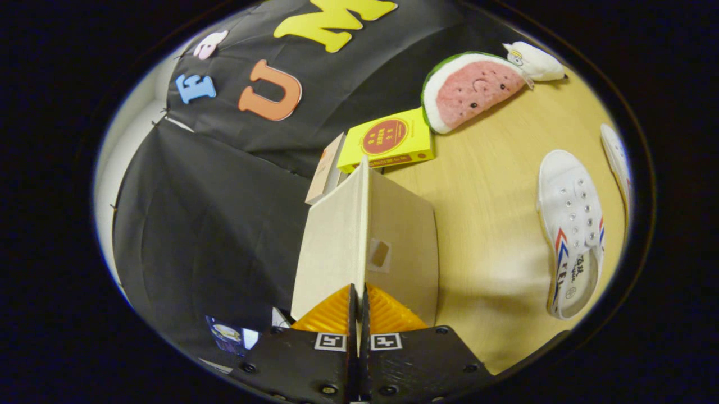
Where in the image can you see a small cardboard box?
(326, 168)

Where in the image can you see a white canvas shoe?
(570, 235)

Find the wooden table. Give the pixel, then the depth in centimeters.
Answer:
(488, 202), 23.4 centimeters

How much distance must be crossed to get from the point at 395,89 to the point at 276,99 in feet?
1.680

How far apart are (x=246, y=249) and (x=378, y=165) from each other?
2.747 ft

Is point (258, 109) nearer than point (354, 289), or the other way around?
point (354, 289)

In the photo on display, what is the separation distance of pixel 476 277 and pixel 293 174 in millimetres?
1026

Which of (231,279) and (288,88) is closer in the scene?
(288,88)

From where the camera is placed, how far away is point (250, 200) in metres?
0.833

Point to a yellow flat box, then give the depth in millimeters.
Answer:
(390, 140), 416 millimeters

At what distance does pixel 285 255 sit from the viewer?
35.18 inches

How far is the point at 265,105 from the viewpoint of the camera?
2.017 feet

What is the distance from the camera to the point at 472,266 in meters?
0.216

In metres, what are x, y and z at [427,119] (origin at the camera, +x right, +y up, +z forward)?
(0.142, 0.224, 0.350)

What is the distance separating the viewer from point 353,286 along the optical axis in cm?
14.1

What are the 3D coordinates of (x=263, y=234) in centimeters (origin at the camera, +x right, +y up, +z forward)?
(-53.9, -17.5, 84.9)

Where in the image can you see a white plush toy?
[533, 60]

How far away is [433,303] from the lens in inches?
8.49

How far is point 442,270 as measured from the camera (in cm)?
25.1

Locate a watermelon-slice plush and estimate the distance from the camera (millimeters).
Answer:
(469, 92), 233 millimeters

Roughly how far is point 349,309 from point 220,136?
120.4 centimetres

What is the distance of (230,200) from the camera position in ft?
2.528

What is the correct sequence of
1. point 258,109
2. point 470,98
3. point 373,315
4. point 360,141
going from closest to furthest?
point 373,315, point 470,98, point 360,141, point 258,109
